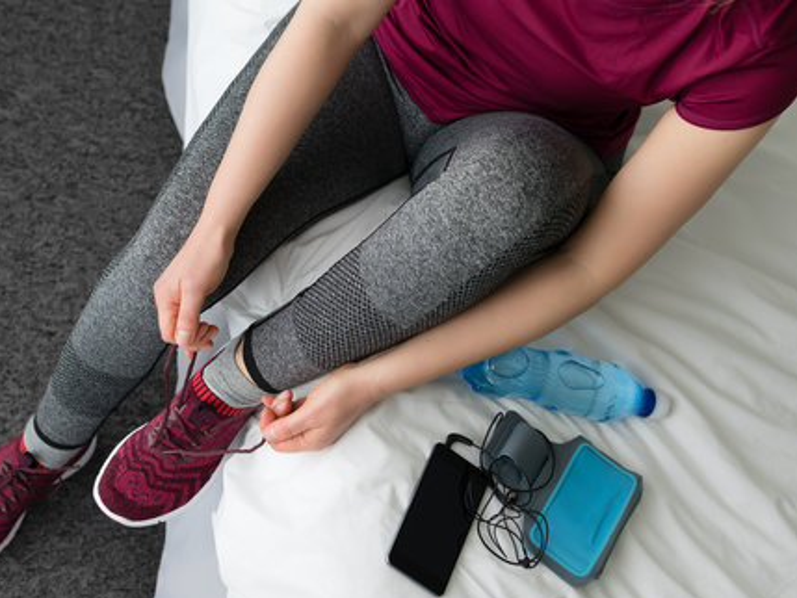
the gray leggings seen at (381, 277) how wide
0.293 m
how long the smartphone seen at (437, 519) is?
0.120 m
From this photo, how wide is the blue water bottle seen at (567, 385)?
0.056 m
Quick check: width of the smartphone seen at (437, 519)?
0.057 m
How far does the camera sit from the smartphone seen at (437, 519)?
0.926 m
